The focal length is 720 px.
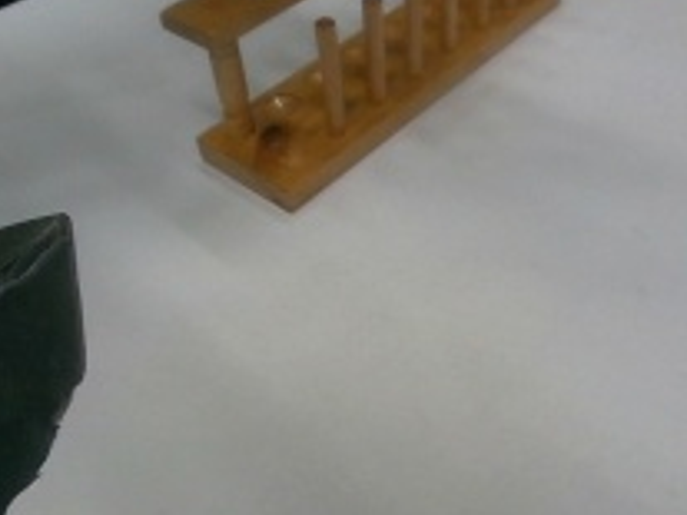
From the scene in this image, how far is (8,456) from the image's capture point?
0.075m

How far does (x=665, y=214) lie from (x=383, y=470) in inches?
6.66

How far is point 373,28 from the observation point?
1.081 ft

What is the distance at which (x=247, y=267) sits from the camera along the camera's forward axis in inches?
12.40

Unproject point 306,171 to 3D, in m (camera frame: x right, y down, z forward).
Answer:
(-0.017, -0.040, 0.332)

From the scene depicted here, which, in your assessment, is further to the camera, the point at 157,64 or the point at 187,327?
the point at 157,64

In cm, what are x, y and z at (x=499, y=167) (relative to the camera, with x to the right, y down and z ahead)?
(7.5, -4.3, 34.3)

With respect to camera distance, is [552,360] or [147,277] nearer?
[552,360]

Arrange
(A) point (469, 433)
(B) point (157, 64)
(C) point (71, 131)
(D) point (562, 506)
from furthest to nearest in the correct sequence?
(B) point (157, 64)
(C) point (71, 131)
(A) point (469, 433)
(D) point (562, 506)

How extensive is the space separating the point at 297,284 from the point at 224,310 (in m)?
0.032

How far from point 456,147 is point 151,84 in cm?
19.0

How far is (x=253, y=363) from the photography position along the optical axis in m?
0.279

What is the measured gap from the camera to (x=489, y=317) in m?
0.283

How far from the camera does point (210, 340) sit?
289mm

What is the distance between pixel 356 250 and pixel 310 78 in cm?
11.7

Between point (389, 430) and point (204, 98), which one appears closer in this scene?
point (389, 430)

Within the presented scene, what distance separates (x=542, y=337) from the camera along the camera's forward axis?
0.900ft

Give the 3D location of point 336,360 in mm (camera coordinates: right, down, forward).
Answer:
(-2, 38, 277)

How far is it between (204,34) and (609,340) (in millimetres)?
200

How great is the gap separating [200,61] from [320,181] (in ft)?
0.494

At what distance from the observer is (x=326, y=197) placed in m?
0.340

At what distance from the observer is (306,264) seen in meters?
0.312

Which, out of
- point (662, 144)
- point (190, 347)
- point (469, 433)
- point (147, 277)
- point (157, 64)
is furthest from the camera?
point (157, 64)
